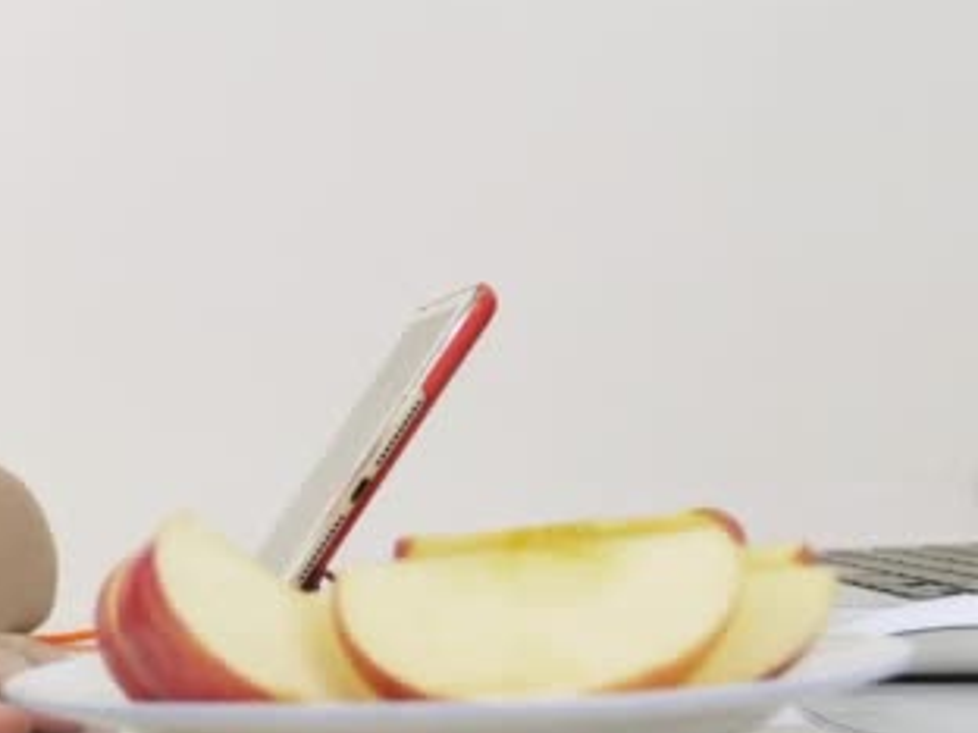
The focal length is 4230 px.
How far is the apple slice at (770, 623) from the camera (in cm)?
109.9
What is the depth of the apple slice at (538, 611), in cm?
108.8
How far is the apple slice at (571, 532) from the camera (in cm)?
113.9
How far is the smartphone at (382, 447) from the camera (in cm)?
133.8
